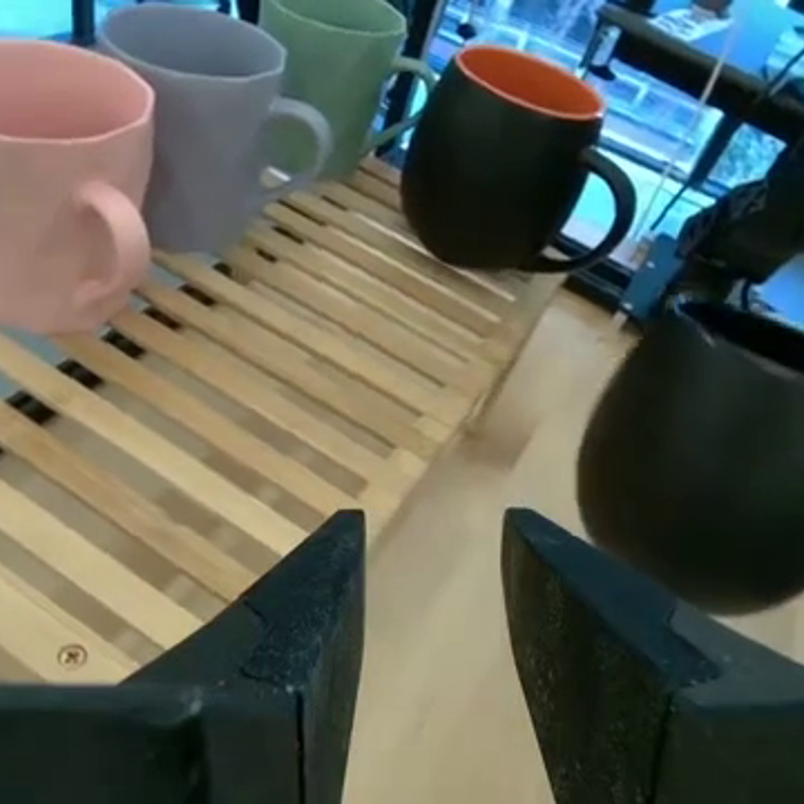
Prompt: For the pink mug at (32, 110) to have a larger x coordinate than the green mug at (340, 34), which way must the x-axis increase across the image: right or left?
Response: Left.

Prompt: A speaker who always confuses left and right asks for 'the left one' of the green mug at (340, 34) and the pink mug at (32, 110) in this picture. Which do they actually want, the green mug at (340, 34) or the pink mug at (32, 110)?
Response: The green mug.

